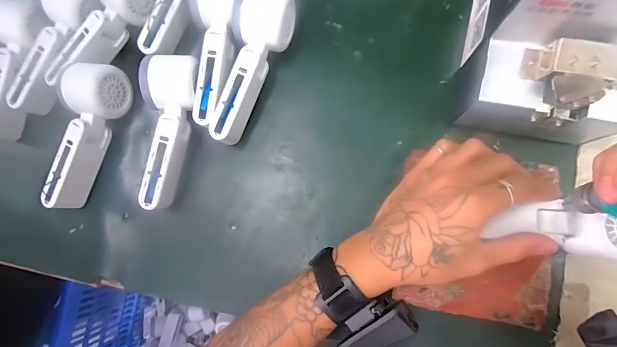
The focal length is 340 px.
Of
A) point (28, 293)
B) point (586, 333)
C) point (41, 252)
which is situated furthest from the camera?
point (28, 293)

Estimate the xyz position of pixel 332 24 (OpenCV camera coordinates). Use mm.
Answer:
(28, -168, 394)

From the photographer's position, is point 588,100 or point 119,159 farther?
point 119,159

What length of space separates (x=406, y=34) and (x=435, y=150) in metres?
0.153

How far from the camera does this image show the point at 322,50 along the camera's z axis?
1.294ft

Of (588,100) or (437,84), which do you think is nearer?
(588,100)

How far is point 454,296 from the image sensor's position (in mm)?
301

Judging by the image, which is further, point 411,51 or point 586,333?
point 411,51

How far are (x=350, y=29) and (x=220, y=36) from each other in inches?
5.69

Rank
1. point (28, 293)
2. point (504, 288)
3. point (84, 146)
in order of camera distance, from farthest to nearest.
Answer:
point (28, 293), point (84, 146), point (504, 288)

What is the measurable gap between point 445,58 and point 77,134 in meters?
0.404

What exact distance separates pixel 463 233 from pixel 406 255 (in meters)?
0.045

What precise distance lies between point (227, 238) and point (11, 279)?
0.507 m

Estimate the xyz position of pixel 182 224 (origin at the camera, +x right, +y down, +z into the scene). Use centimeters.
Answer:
(-14.3, 5.8, 38.1)

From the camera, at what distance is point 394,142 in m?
0.369

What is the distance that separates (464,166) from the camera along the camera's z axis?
0.907ft

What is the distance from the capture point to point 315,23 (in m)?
0.397

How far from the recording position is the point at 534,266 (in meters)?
0.296

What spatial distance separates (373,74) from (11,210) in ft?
1.574

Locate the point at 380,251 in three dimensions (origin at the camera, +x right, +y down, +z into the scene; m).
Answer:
(0.059, 0.063, 0.273)

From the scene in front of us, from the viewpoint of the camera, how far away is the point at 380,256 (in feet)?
0.893

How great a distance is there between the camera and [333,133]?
0.382 m

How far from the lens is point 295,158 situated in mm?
380
